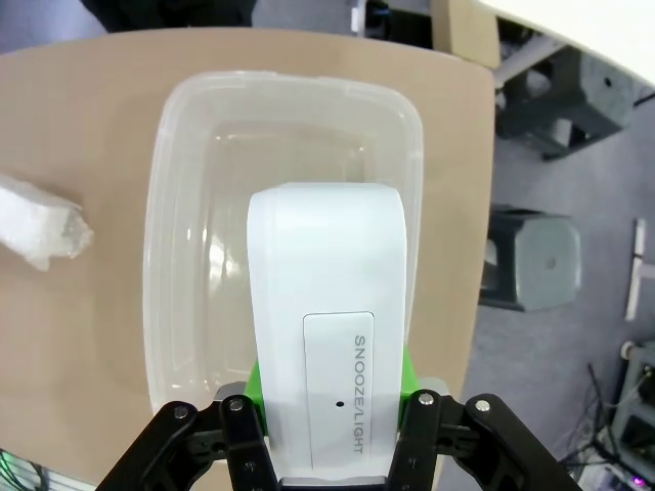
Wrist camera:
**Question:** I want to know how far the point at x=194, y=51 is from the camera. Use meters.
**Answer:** 0.351 meters

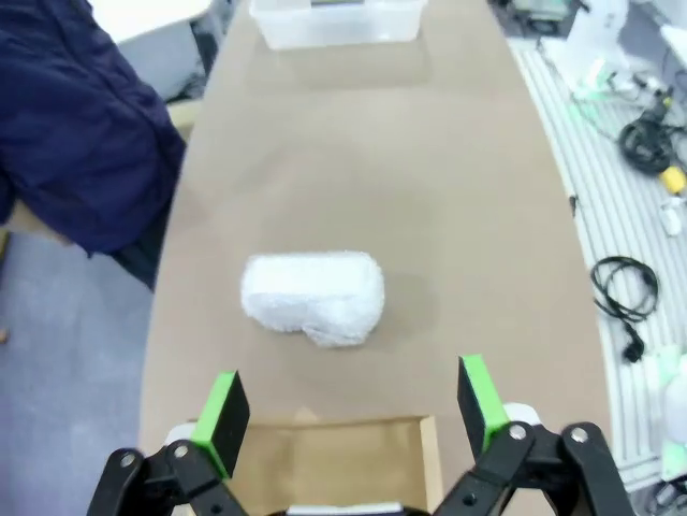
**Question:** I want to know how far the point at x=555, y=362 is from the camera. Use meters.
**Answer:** 0.422 meters

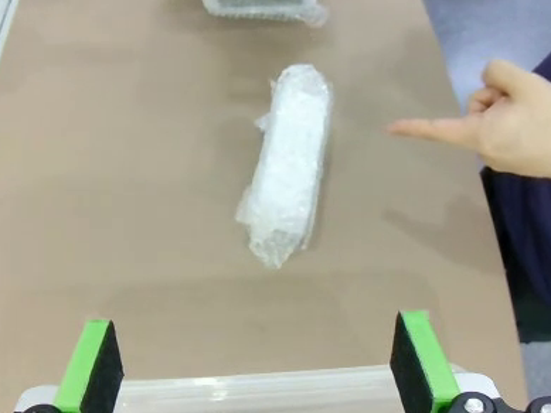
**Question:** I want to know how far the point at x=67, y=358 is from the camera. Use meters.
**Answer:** 0.463 meters

